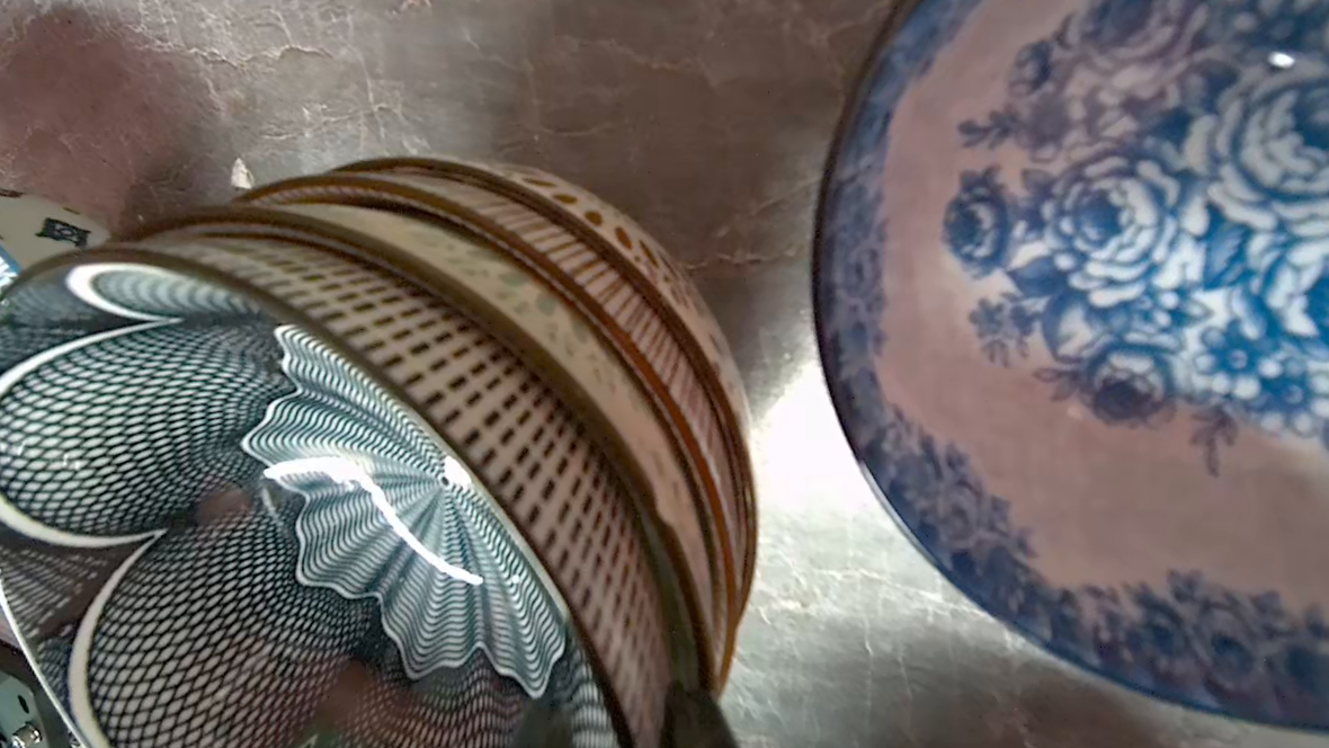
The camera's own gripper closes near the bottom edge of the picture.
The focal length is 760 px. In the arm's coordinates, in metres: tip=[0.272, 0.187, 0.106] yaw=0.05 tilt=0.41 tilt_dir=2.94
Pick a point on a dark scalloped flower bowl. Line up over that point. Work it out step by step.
Dark scalloped flower bowl: at (288, 511)
Spot straight below the gripper: (775, 396)
Error right in the picture ~ -0.085 m
Error up in the picture ~ -0.011 m
Picture right, in the arm's axes = (cos(yaw), sin(yaw)) = (cos(0.05), sin(0.05)) = (0.999, 0.050)
Picture up, in the arm's axes = (-sin(yaw), cos(yaw)) = (-0.050, 0.999)
Move = error right * picture right + error up * picture up = -0.085 * (0.999, 0.050) + (-0.011) * (-0.050, 0.999) = (-0.084, -0.015) m
Goal = tip + move = (0.272, 0.187) + (-0.084, -0.015) = (0.188, 0.172) m
Distance to move = sqrt((-0.084)**2 + (-0.015)**2) = 0.085 m
Lined up already (within 0.02 m)? 0.085 >= 0.02, so no
